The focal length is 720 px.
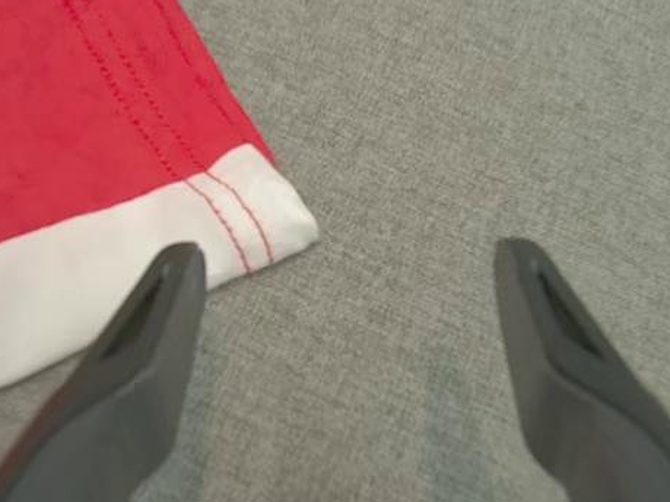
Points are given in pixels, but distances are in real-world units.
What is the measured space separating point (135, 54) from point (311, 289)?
0.211 ft

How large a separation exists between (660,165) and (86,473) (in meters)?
0.15

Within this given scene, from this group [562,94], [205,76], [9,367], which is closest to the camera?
[9,367]

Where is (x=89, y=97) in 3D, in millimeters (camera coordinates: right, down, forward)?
(-51, -32, 147)

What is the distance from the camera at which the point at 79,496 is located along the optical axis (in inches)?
2.71

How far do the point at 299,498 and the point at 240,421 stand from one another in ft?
0.06

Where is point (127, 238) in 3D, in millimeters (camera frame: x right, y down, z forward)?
(-39, -2, 136)

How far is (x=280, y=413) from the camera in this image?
0.437 ft

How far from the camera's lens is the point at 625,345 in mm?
153

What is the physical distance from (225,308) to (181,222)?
0.73 inches

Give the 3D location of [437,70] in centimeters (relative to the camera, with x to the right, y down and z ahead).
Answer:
(2.5, -4.4, 17.4)

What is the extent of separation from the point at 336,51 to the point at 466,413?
3.47 inches

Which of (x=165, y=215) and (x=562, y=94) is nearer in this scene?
(x=165, y=215)

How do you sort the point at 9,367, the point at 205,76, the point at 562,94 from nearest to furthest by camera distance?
the point at 9,367
the point at 205,76
the point at 562,94

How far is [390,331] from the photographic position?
0.470 feet

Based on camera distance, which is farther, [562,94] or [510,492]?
[562,94]

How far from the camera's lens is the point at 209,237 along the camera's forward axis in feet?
0.45

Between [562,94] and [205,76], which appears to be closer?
[205,76]

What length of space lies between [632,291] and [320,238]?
6.9cm

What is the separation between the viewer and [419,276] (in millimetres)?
149

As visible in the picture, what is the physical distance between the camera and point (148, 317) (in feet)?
0.30

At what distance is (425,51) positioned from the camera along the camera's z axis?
0.579 feet

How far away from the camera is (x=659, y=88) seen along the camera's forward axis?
0.616ft
